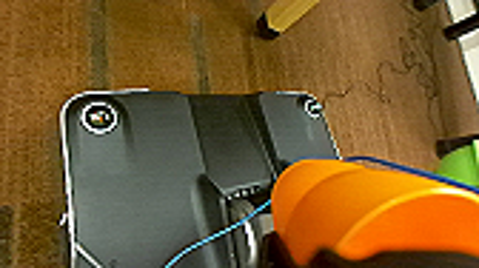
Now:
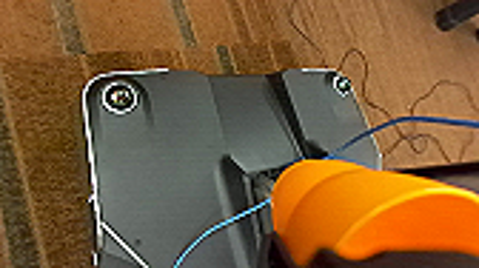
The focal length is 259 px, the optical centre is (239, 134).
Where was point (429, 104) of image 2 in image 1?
hidden
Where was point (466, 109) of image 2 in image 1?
hidden
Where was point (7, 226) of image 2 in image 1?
out of view
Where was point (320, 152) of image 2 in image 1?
hidden
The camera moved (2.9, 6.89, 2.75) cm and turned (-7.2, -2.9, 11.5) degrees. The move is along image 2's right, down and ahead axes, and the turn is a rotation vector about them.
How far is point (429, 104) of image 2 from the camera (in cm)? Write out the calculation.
In image 1: hidden, so can't triangulate
Depth ≈ 142.4 cm
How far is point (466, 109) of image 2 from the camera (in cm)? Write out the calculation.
In image 1: hidden, so can't triangulate
Depth ≈ 159.4 cm
